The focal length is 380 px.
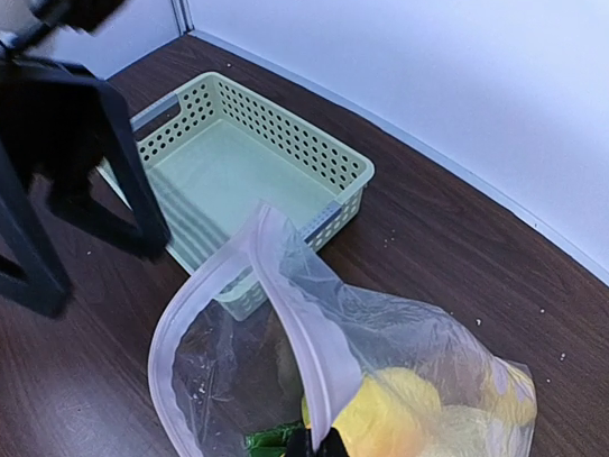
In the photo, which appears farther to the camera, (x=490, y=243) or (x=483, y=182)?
(x=483, y=182)

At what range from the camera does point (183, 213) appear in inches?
18.19

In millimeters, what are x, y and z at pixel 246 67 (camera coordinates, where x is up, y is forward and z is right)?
(291, 645, -107)

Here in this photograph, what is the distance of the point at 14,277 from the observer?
0.09 metres

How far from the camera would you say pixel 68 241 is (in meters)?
0.45

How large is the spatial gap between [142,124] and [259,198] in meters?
0.19

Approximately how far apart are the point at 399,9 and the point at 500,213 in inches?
11.48

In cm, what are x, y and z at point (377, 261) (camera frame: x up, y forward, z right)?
(-3.6, 41.8, 8.1)

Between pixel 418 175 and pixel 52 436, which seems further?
pixel 418 175

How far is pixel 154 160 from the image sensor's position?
51.0 centimetres

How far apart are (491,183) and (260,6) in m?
0.48

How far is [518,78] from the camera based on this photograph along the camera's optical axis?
1.189 ft

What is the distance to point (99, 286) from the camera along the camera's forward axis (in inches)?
16.27

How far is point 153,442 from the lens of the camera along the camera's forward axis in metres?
0.32

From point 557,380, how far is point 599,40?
0.36 metres

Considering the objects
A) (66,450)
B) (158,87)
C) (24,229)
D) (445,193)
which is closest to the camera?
(24,229)

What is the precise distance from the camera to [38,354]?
14.37 inches

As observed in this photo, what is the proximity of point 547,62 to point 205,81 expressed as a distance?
0.44 metres

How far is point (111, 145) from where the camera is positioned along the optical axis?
14.2 centimetres

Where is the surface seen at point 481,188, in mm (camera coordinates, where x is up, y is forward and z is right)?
(57, 480, 241)

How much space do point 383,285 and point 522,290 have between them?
16.8 cm

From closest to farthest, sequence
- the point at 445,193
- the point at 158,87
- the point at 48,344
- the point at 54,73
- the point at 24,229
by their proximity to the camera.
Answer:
the point at 24,229 < the point at 54,73 < the point at 48,344 < the point at 445,193 < the point at 158,87

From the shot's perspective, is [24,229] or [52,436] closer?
[24,229]
